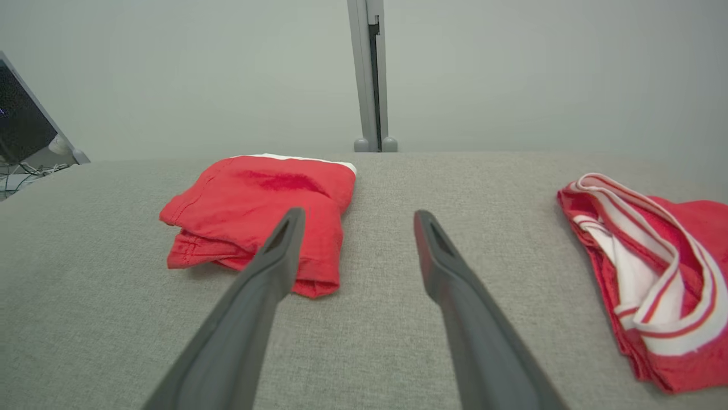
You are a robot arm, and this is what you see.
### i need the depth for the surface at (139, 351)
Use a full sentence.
In camera coordinates, the surface at (139, 351) has a depth of 8.0 in.

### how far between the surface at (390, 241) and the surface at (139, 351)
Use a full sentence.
Taking depth into account, the surface at (390, 241) and the surface at (139, 351) are 8.5 in apart.

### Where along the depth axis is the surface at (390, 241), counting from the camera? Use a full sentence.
The surface at (390, 241) lies at roughly 10.2 in from the camera.

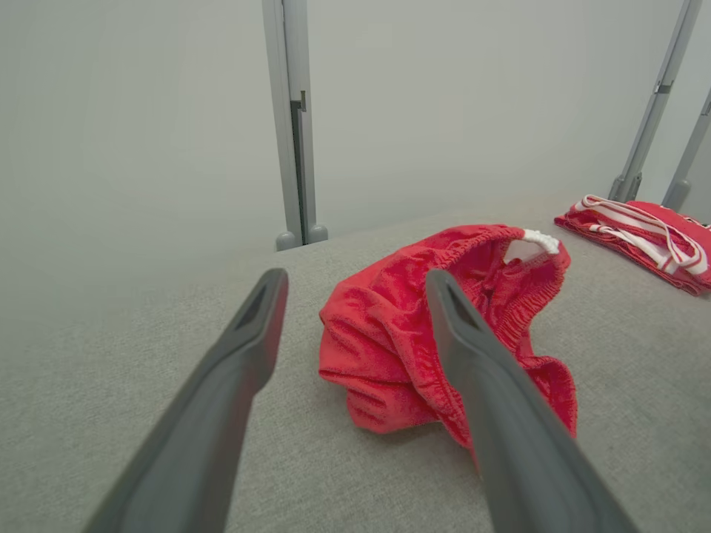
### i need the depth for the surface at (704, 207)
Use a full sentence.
In camera coordinates, the surface at (704, 207) has a depth of 39.8 in.

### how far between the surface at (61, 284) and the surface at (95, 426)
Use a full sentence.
Taking depth into account, the surface at (61, 284) and the surface at (95, 426) are 19.3 in apart.

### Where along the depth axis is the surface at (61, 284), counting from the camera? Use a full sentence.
The surface at (61, 284) lies at roughly 23.9 in from the camera.

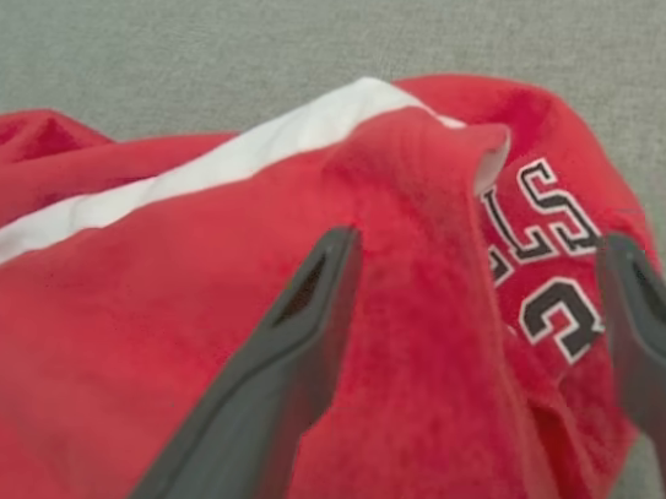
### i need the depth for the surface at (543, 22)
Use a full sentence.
In camera coordinates, the surface at (543, 22) has a depth of 8.6 in.

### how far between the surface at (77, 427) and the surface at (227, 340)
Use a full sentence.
Taking depth into account, the surface at (77, 427) and the surface at (227, 340) are 1.9 in apart.

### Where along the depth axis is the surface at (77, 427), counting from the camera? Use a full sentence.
The surface at (77, 427) lies at roughly 6.9 in from the camera.

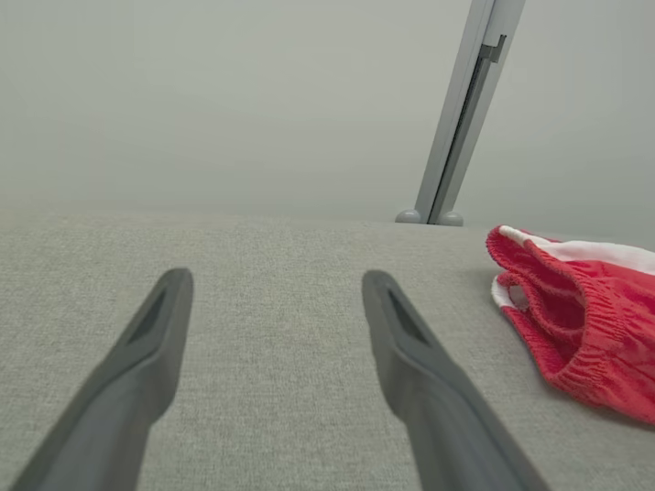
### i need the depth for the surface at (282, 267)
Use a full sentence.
In camera coordinates, the surface at (282, 267) has a depth of 12.5 in.

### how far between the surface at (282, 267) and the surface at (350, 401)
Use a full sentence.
Taking depth into account, the surface at (282, 267) and the surface at (350, 401) are 4.9 in apart.

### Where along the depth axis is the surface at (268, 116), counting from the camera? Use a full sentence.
The surface at (268, 116) lies at roughly 24.6 in from the camera.

